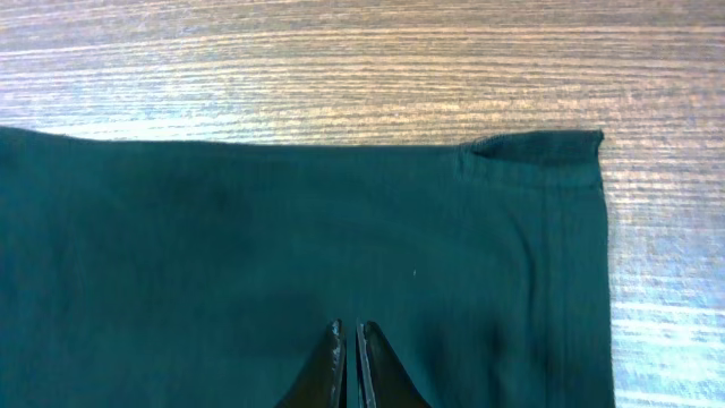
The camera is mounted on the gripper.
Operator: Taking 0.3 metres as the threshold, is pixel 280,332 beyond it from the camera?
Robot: No
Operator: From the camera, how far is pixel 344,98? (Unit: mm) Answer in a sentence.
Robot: The z-distance from the camera to pixel 344,98 is 148 millimetres.
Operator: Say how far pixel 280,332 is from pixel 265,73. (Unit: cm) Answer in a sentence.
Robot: From pixel 280,332 to pixel 265,73 it is 10.6 centimetres.
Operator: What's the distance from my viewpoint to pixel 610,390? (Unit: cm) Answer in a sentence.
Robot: From the lens, pixel 610,390 is about 11.3 centimetres away.
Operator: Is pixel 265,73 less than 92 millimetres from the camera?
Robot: No
